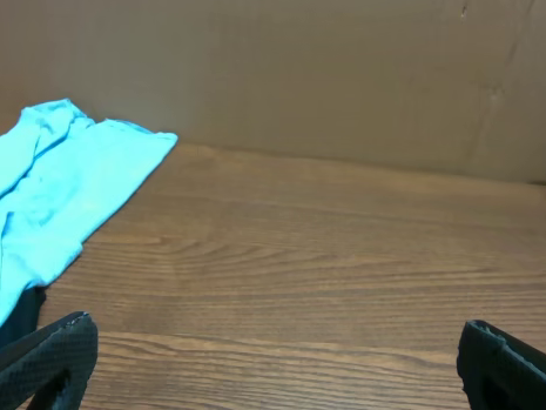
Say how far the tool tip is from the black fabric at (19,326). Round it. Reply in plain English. The black fabric at (19,326) lies roughly 26 centimetres from the fingertips.
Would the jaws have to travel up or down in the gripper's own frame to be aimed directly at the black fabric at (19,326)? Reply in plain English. To aim directly at the black fabric at (19,326), the end effector must shift, in its own frame, down.
